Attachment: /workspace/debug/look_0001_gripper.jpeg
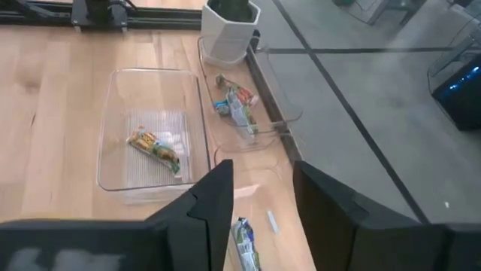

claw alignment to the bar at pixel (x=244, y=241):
4 millimeters left; 265 millimeters down
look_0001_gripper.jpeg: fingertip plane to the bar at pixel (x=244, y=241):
232 millimeters
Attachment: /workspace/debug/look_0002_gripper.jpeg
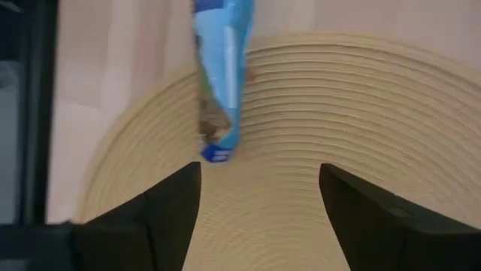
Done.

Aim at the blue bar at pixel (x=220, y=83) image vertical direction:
Up
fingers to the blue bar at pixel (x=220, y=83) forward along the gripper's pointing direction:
40 millimeters
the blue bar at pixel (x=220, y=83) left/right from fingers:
22 millimeters left
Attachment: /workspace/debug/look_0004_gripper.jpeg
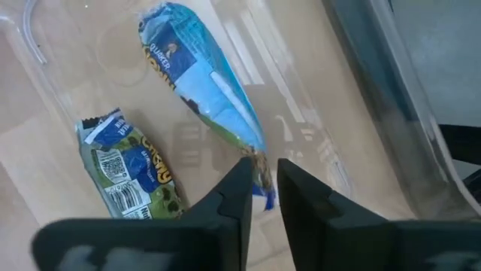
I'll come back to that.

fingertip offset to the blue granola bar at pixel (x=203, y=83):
30 millimeters left; 36 millimeters up; 29 millimeters forward
